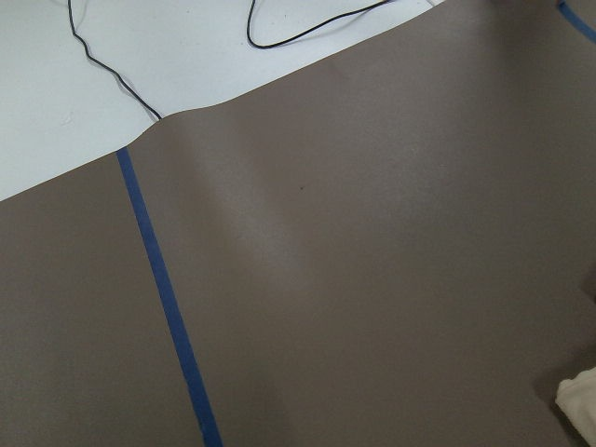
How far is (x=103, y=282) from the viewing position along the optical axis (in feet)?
1.03

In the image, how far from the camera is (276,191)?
330mm

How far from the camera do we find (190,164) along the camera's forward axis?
35.4 centimetres

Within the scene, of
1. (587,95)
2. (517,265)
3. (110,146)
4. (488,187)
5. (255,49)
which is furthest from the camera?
(255,49)

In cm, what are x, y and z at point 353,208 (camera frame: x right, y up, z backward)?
(4.0, 1.3, -31.3)

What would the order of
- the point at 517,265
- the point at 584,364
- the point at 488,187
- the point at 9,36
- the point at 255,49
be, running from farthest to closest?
the point at 9,36 → the point at 255,49 → the point at 488,187 → the point at 517,265 → the point at 584,364

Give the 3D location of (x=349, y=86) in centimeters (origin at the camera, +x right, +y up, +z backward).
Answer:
(4.4, 12.0, -37.0)

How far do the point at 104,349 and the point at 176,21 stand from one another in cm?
50.4

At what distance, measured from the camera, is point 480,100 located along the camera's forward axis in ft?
1.12

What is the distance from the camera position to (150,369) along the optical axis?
27.8 cm

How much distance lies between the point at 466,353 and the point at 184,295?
0.605 ft

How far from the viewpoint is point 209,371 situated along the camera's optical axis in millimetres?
272

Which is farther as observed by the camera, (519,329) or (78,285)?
(78,285)

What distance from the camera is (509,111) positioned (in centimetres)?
33.4

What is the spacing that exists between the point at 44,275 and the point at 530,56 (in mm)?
423

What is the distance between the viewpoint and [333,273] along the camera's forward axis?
29.1 cm

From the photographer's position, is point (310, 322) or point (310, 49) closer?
point (310, 322)

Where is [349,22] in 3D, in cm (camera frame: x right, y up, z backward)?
(6.7, 26.8, -57.1)

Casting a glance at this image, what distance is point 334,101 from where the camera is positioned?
0.36 meters

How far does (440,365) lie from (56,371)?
24.6cm

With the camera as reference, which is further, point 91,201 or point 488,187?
point 91,201

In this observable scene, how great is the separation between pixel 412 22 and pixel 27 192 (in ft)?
1.22

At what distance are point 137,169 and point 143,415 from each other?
0.634ft
